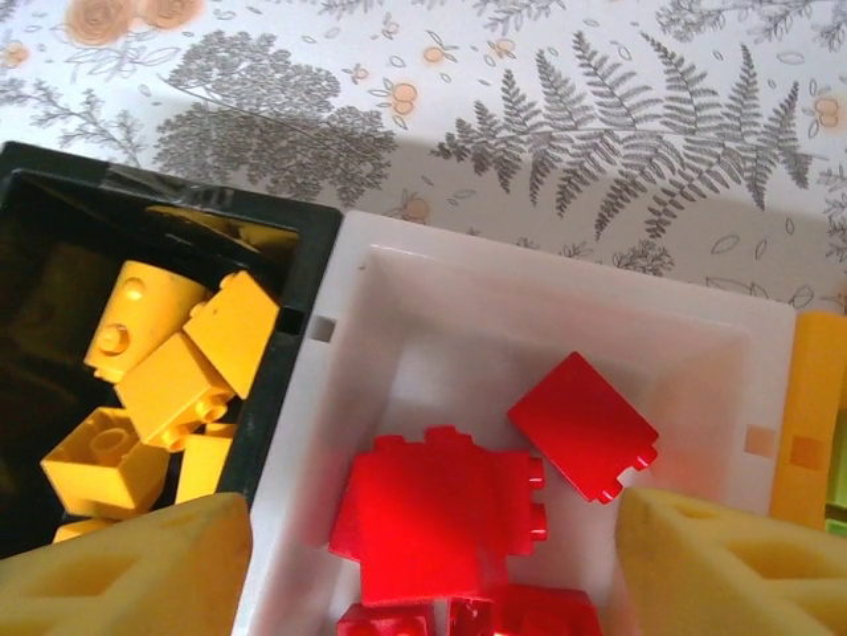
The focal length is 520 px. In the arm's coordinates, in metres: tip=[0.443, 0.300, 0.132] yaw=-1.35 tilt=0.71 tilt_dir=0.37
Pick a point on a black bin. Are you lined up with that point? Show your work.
Black bin: at (77, 217)
Going straight down, the gripper lands at: (461, 491)
Gap right in the picture ≈ -0.132 m
Gap up in the picture ≈ 0.094 m
Picture right, in the arm's axes = (cos(yaw), sin(yaw)) = (cos(-1.35), sin(-1.35)) = (0.219, -0.976)
Picture up, in the arm's axes = (-sin(yaw), cos(yaw)) = (0.976, 0.219)
Move = gap right · picture right + gap up · picture up = -0.132 · (0.219, -0.976) + 0.094 · (0.976, 0.219) = (0.063, 0.149) m
New position = tip + move = (0.443, 0.300) + (0.063, 0.149) = (0.506, 0.449) m
Distance to move = √(0.063² + 0.149²) = 0.162 m
Lined up (within 0.02 m)? 0.162 ≥ 0.02, so no
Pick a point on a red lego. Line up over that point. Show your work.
Red lego: at (586, 429)
Going straight down, the gripper lands at: (461, 491)
Gap right in the picture ≈ 0.041 m
Gap up in the picture ≈ 0.017 m
Picture right, in the arm's axes = (cos(yaw), sin(yaw)) = (cos(-1.35), sin(-1.35)) = (0.219, -0.976)
Picture up, in the arm's axes = (-sin(yaw), cos(yaw)) = (0.976, 0.219)
Move = gap right · picture right + gap up · picture up = 0.041 · (0.219, -0.976) + 0.017 · (0.976, 0.219) = (0.026, -0.036) m
New position = tip + move = (0.443, 0.300) + (0.026, -0.036) = (0.469, 0.264) m
Distance to move = √(0.026² + (-0.036)²) = 0.044 m
Already lined up (within 0.02 m)? 0.044 ≥ 0.02, so no
